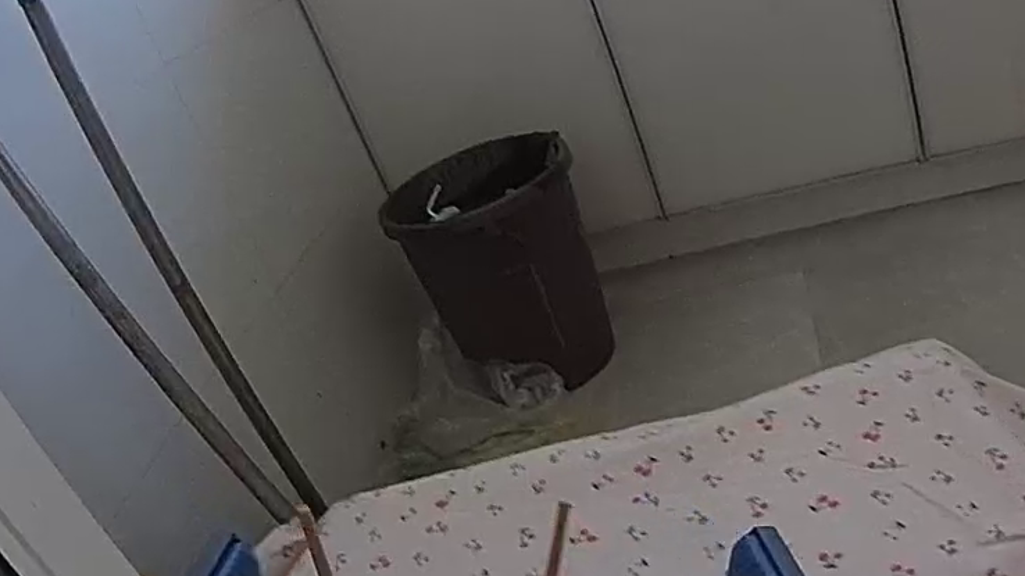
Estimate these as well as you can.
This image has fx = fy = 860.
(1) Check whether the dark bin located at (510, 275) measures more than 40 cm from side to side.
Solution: no
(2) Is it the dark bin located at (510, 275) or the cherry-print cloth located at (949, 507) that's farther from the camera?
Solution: the dark bin
